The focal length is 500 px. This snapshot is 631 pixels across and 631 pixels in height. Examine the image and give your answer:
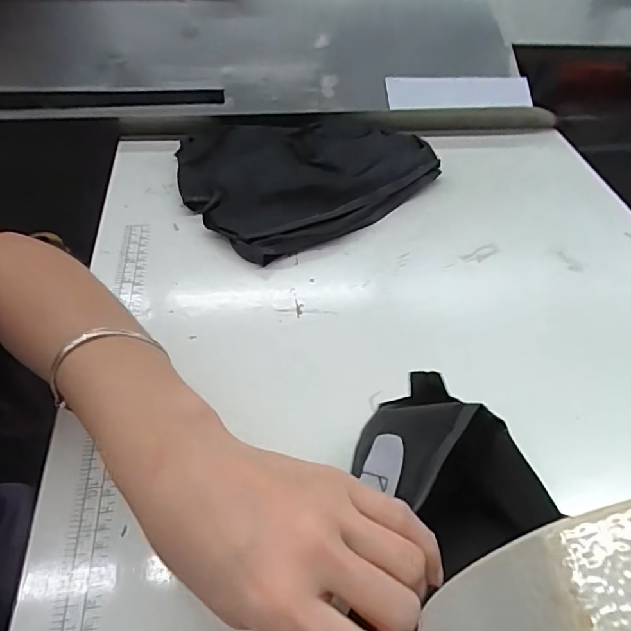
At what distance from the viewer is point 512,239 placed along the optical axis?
0.473m

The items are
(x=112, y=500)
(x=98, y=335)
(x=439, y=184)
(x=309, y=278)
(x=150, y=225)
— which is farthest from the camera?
(x=439, y=184)

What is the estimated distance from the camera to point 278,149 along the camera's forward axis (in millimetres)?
542

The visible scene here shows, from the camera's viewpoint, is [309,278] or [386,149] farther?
[386,149]

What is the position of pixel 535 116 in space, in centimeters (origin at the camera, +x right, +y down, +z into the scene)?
(27.6, -24.9, 62.3)

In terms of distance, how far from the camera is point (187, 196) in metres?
0.487

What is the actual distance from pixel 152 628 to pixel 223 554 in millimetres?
111

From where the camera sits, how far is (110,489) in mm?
296

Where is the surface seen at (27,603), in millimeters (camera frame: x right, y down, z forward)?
(-146, 146, 254)

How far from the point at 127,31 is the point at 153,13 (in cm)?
10.4

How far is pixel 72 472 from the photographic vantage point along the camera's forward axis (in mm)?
303

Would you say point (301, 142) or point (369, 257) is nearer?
point (369, 257)

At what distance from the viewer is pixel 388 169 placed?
19.57 inches

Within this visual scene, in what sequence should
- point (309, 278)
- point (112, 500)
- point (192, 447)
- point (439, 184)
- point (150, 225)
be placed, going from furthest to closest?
point (439, 184) → point (150, 225) → point (309, 278) → point (112, 500) → point (192, 447)

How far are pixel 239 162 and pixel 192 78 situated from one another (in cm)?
29.3

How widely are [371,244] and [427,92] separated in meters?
0.435

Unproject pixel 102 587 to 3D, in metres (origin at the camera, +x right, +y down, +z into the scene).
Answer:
(-0.111, 0.142, 0.261)

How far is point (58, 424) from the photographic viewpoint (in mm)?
316

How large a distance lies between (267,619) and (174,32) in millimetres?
838

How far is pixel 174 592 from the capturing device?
0.853 feet

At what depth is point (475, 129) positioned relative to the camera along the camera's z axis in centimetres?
62.6

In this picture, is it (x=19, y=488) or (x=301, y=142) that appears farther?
(x=301, y=142)

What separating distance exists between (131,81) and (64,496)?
2.059ft
